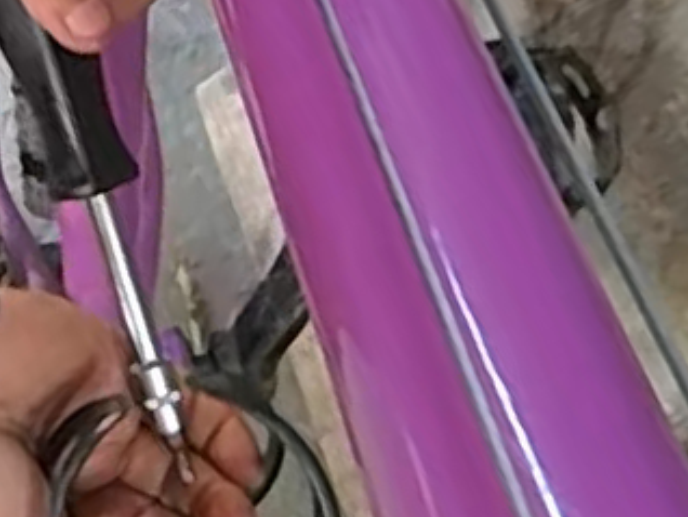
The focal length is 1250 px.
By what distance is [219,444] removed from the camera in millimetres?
357

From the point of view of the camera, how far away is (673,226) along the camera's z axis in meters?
0.505

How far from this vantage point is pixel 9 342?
0.315 m

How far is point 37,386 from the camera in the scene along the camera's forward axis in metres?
0.322

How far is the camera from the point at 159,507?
364mm

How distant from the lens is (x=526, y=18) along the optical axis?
0.533 m

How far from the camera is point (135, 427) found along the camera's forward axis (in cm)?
36.1

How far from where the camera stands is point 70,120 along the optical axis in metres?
0.312
